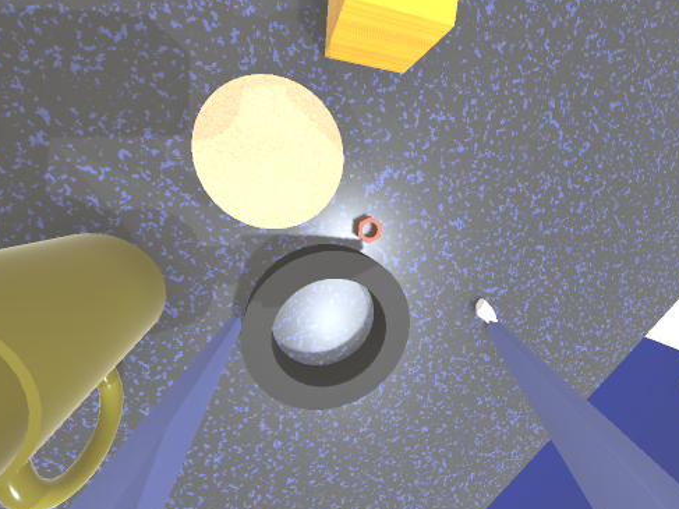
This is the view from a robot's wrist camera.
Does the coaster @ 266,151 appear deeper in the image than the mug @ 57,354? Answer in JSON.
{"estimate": true}
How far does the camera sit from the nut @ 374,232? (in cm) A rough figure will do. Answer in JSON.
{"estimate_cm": 19}
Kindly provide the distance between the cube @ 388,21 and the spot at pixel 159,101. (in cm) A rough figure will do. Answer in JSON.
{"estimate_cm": 13}
